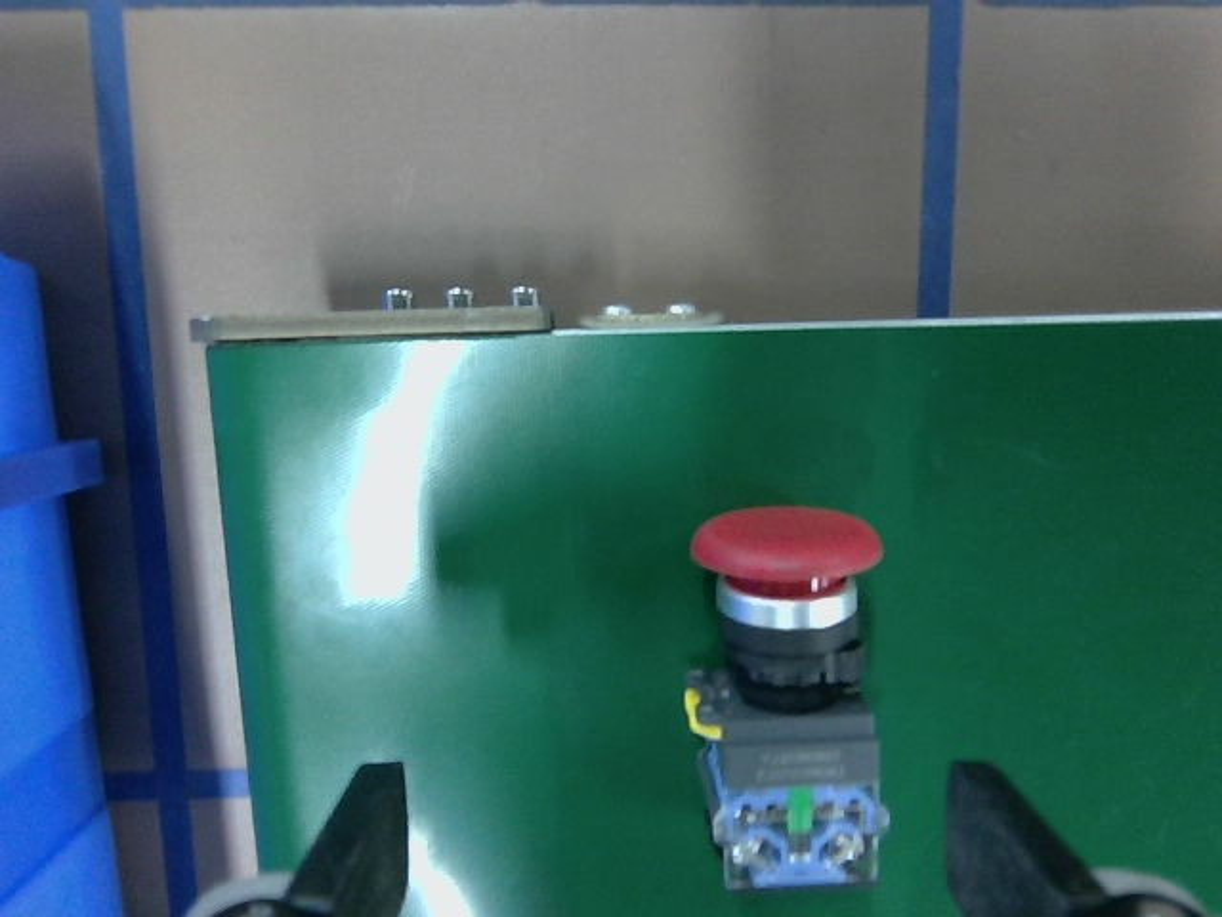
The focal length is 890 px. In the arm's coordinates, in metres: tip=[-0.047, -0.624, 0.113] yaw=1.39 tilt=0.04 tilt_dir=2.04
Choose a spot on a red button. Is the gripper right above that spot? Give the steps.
Red button: pixel (795, 553)
Where the gripper would land: (662, 680)
Offset right in the image ~ 0.027 m
Offset up in the image ~ 0.035 m
Image right, in the arm's axes = (cos(yaw), sin(yaw)) = (cos(1.39), sin(1.39)) = (0.180, 0.984)
Image up, in the arm's axes = (-sin(yaw), cos(yaw)) = (-0.984, 0.180)
Move = offset right * image right + offset up * image up = 0.027 * (0.180, 0.984) + 0.035 * (-0.984, 0.180) = (-0.030, 0.033) m
New position = tip + move = (-0.047, -0.624) + (-0.030, 0.033) = (-0.077, -0.591) m
Distance to move = sqrt((-0.030)**2 + 0.033**2) = 0.045 m
Lined up (within 0.02 m)? 0.045 >= 0.02, so no
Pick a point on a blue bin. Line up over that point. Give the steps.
Blue bin: pixel (58, 849)
Where the gripper would land: (662, 680)
Offset right in the image ~ -0.173 m
Offset up in the image ~ -0.059 m
Image right, in the arm's axes = (cos(yaw), sin(yaw)) = (cos(1.39), sin(1.39)) = (0.180, 0.984)
Image up, in the arm's axes = (-sin(yaw), cos(yaw)) = (-0.984, 0.180)
Move = offset right * image right + offset up * image up = -0.173 * (0.180, 0.984) + (-0.059) * (-0.984, 0.180) = (0.027, -0.181) m
New position = tip + move = (-0.047, -0.624) + (0.027, -0.181) = (-0.020, -0.805) m
Distance to move = sqrt(0.027**2 + (-0.181)**2) = 0.183 m
Lined up to begin with (within 0.02 m)? 0.183 >= 0.02, so no
